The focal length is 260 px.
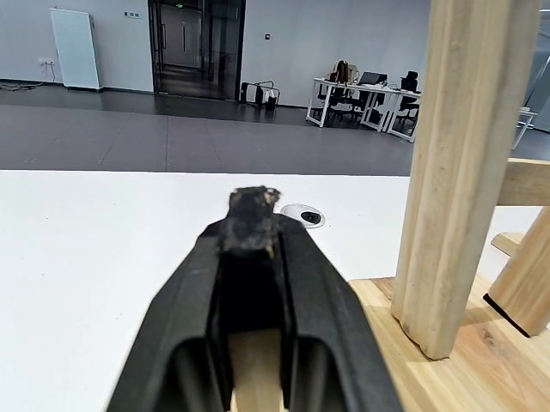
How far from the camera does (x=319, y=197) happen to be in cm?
39.1

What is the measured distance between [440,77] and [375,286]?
15.0 centimetres

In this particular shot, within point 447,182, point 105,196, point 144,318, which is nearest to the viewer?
point 144,318

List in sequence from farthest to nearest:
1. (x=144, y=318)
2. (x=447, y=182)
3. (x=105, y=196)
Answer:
(x=105, y=196) → (x=447, y=182) → (x=144, y=318)

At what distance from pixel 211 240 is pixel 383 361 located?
0.052 metres

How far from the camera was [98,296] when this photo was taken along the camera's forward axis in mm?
191

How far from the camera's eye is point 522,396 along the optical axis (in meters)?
0.145

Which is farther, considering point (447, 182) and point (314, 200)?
point (314, 200)

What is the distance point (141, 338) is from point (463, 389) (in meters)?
0.175

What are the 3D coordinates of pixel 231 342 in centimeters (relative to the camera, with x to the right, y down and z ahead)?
(-1.1, 3.3, 6.8)

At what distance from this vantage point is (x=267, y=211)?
73mm

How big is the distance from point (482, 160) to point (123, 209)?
310 mm

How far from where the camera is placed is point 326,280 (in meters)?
0.063

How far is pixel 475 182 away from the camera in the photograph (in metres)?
0.109

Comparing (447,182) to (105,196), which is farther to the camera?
(105,196)

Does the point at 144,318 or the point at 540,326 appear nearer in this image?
the point at 144,318

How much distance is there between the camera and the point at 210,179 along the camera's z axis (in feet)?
1.267

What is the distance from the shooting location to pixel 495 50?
90mm

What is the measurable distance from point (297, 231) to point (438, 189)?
8.6cm

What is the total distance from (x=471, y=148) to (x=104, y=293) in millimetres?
239

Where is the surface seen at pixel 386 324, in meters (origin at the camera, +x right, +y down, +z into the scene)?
(0.076, 0.073, 0.173)

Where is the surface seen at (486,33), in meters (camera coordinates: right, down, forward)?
(0.076, -0.065, 0.091)

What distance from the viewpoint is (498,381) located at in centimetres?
15.1
